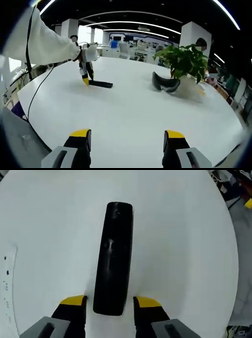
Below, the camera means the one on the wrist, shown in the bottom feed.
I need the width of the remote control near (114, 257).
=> About 4 centimetres.
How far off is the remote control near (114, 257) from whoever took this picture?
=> About 12 centimetres.
